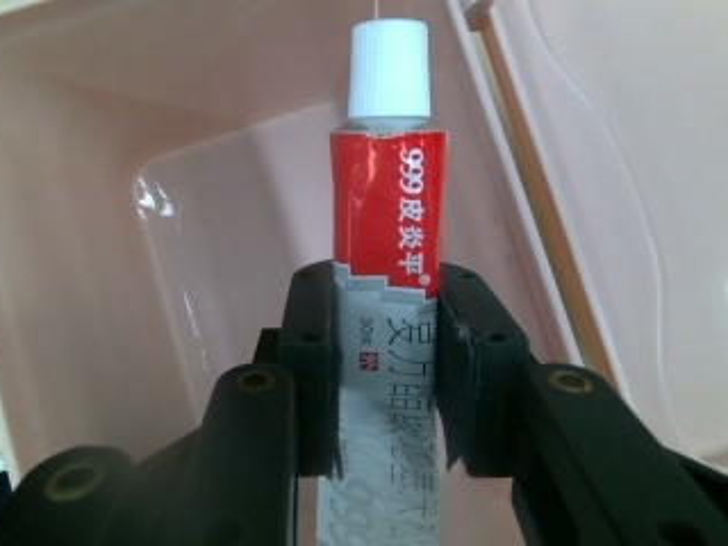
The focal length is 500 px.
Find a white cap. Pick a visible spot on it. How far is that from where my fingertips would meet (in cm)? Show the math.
Where the fingertips would meet: at (377, 301), depth ≈ 11.2 cm
White cap: at (390, 51), depth ≈ 8.4 cm
Ahead = object depth − fingertip depth = 8.4 − 11.2 = -2.8 cm
Right of the fingertips ≈ 0.0 cm
Down from the fingertips ≈ -4.4 cm
Total distance = √(ahead² + right² + down²) = √((-2.8)² + 0.0² + (-4.4)²) = 5.2 cm
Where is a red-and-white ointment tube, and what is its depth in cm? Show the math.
Pixel: (381, 497)
Edge pixels: (337, 282), (437, 284)
Apparent span = √((437 − 337)² + (284 − 282)²) = 100 px
Real span ≈ 1.8 cm
Distance = focal length × real span ÷ apparent span = 500 × 1.8 ÷ 100 = 9.0 cm
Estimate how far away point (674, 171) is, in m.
0.172
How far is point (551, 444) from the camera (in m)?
0.062
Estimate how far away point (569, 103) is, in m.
0.174
